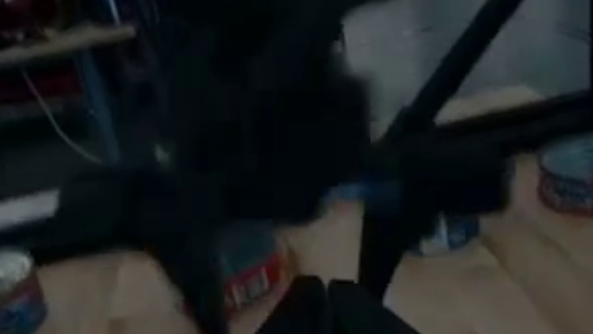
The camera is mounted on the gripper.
Q1. distance from camera to the spot at (29,241)? A rough figure will do.
A1. Around 58 centimetres

Q2. Say the depth of the spot at (438,326). A rough figure will do.
A2. Around 40 centimetres

Q3. Which is farther away in this picture, the spot at (41,35) or the spot at (442,169)?
A3. The spot at (41,35)

Q4. Give me the depth of the spot at (47,169). A rough figure will do.
A4. Around 317 centimetres

